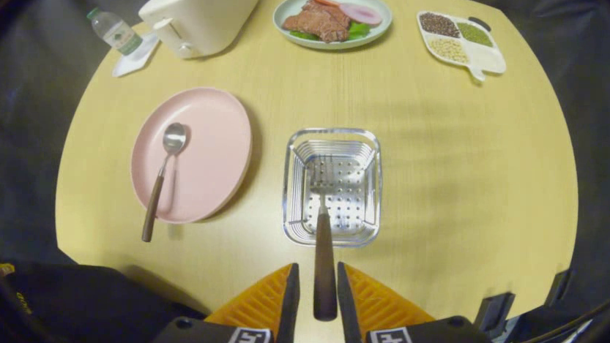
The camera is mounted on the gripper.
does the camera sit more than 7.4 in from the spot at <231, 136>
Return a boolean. true
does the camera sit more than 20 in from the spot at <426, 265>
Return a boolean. false
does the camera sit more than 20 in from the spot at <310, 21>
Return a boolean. false
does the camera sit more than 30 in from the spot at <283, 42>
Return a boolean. false
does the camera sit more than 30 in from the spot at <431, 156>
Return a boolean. false
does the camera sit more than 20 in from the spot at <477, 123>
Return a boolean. false
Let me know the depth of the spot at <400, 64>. 12.7 in
